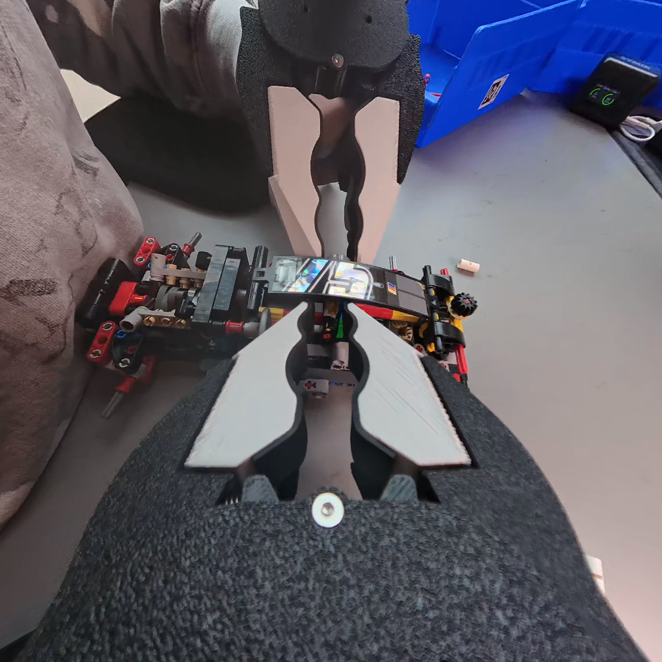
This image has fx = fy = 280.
Pixel x=423, y=337: more than 30 centimetres from the lens or not? (yes/no)
No

Pixel x=390, y=148: more than 11 centimetres from the lens or not? (yes/no)
Yes

Pixel x=308, y=332: more than 7.8 centimetres from the lens or not? (yes/no)
Yes

Pixel x=190, y=155: more than 60 centimetres from the lens or not? (yes/no)
No

Pixel x=425, y=604: more than 2.4 centimetres from the lens or not? (yes/no)
Yes

Pixel x=250, y=56: more than 7 centimetres from the lens or not? (yes/no)
Yes

